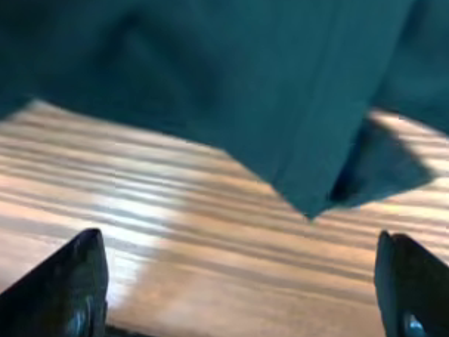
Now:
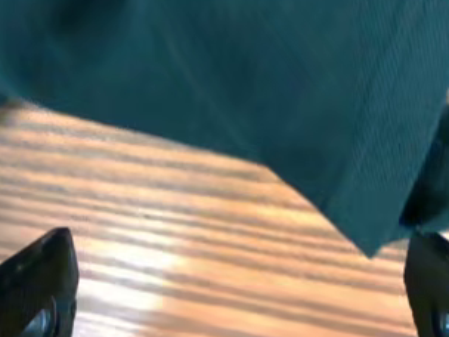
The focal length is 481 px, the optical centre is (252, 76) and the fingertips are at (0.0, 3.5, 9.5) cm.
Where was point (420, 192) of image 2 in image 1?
[343, 178]
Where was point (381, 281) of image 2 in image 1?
[326, 234]
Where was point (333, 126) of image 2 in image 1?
[281, 129]
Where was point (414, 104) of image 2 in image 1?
[336, 121]
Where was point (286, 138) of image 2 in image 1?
[245, 138]
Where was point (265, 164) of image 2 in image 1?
[231, 155]
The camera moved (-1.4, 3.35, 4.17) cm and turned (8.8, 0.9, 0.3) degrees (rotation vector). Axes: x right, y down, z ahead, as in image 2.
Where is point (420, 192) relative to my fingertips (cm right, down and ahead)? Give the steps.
Match in image 1: (343, 178)
Lens distortion: small
Corrected for the turn = (343, 178) rotated by (-8.8, -0.9, -0.3) degrees = (340, 258)
Disparity in x = 340 - 420 = -80 px
Pixels from centre = 340 - 252 = 88 px
Depth = (focal length · move right - pixels from centre · move ahead) / disparity = (481 · (-1.4) - 88 · 4.17) / (-80) = (-673.4 - 366.96) / (-80) = -1040.36 / (-80) = 13.0 cm
Right of the camera = (x - centre x) · depth / focal length = (420 - 252) · 13.0 / 481 = 4.5 cm
Down from the camera = (y - centre y) · depth / focal length = (192 - 76) · 13.0 / 481 = 3.1 cm
From the fingertips = (right, down, depth) - fingertips = (4.5, 3.1, 13.0) - (0.0, 3.5, 9.5) = (4.5, -0.4, 3.5) cm
Is that point where the fingertips would close? no
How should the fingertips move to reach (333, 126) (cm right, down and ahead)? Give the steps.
Match in image 1: (281, 129)
Lens distortion: small
Corrected for the turn = (281, 129) rotated by (-8.8, -0.9, -0.3) degrees = (275, 205)
Disparity in y = 205 - 126 = 79 px
Pixels from centre = 205 - 76 = 129 px
Depth = (focal length · move down - pixels from centre · move ahead) / disparity = (481 · 3.35 - 129 · 4.17) / 79 = (1611.35 - 537.93) / 79 = 1073.42 / 79 = 13.6 cm
Right of the camera = (x - centre x) · depth / focal length = (333 - 252) · 13.6 / 481 = 2.3 cm
Down from the camera = (y - centre y) · depth / focal length = (126 - 76) · 13.6 / 481 = 1.4 cm
From the fingertips = (right, down, depth) - fingertips = (2.3, 1.4, 13.6) - (0.0, 3.5, 9.5) = (2.3, -2.1, 4.1) cm
Is that point where the fingertips would close? no
